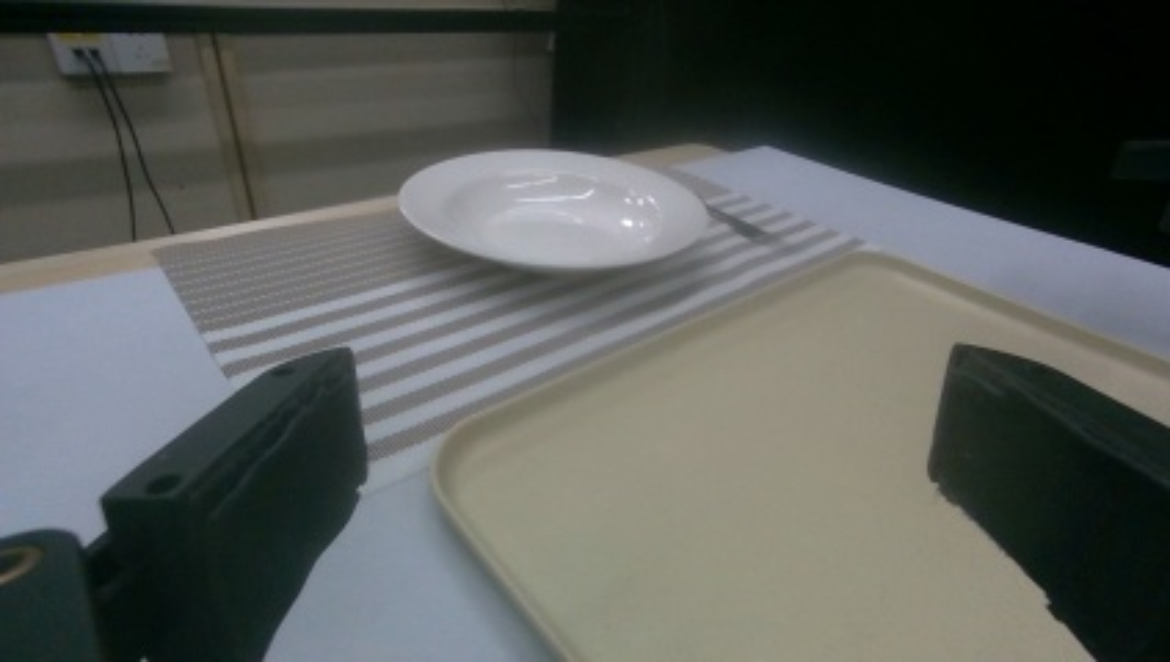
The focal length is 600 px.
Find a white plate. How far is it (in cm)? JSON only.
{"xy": [553, 208], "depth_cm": 47.3}
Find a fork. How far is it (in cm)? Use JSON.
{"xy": [746, 224], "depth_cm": 50.2}
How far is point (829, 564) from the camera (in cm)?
22.1
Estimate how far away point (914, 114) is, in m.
0.910
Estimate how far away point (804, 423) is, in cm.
28.7
